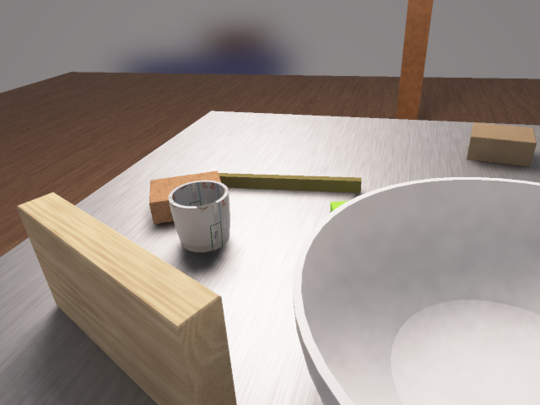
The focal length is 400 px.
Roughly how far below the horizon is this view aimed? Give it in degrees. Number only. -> 29
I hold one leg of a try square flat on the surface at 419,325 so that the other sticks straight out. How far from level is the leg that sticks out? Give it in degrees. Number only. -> 90
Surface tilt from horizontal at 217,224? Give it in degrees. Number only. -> 86
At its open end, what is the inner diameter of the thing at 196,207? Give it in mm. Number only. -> 47
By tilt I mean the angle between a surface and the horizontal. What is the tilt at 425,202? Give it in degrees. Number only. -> 80
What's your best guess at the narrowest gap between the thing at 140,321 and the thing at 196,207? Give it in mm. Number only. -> 81
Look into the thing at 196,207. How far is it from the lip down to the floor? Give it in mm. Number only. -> 46
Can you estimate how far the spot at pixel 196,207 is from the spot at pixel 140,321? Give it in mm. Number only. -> 154
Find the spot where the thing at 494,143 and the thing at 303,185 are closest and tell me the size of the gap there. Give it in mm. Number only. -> 162
